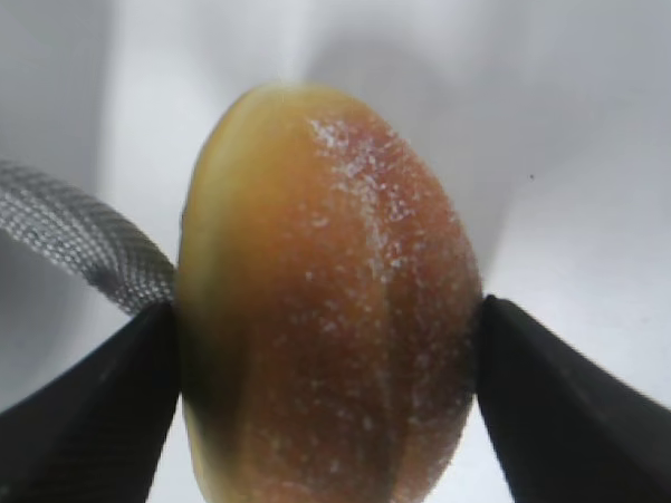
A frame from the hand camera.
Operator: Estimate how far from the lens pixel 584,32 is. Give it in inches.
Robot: 5.9 inches or so.
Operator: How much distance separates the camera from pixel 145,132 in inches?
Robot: I'd say 7.4 inches.
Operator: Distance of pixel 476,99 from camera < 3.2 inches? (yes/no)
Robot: no
